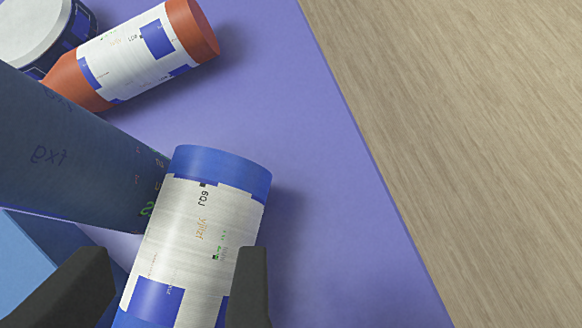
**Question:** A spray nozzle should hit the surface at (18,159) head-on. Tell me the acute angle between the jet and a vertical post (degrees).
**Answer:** 90°.

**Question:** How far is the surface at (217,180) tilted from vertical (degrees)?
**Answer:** 62°.

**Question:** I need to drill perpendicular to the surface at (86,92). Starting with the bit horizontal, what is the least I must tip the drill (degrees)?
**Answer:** 26°.

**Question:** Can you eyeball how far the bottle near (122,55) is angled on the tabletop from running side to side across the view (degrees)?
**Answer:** 19°.

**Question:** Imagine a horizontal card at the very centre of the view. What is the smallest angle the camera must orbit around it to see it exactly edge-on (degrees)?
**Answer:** 65°.

